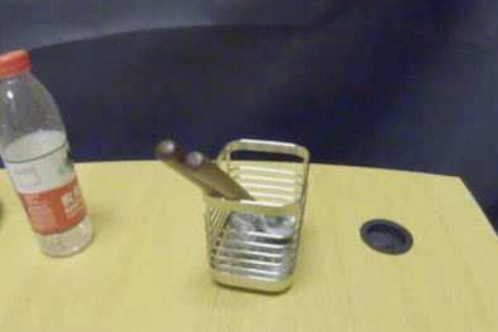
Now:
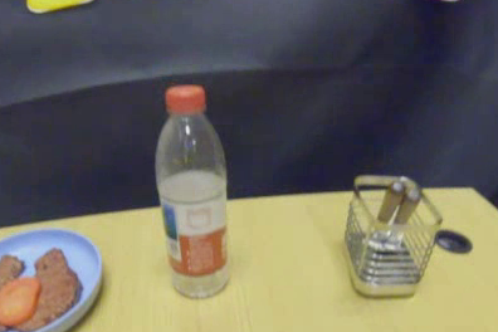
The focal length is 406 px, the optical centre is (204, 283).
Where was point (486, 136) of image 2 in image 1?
out of view
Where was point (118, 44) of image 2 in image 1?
[72, 5]
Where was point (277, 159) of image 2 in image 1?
[233, 123]
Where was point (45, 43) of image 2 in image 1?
[9, 7]
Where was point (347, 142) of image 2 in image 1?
[323, 112]
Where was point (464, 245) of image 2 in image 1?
[403, 244]
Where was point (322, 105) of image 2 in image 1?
[286, 65]
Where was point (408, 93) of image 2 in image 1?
[397, 59]
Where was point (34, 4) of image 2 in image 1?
out of view
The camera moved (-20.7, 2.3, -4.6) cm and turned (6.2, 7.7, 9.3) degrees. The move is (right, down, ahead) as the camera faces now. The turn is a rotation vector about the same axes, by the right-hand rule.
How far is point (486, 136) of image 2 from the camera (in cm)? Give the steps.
In image 1: out of view, so can't triangulate
Depth by eye ≈ 64.1 cm
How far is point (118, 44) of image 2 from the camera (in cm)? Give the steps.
In image 1: (72, 5)
Lens distortion: too large to triangulate
Depth by eye ≈ 51.3 cm
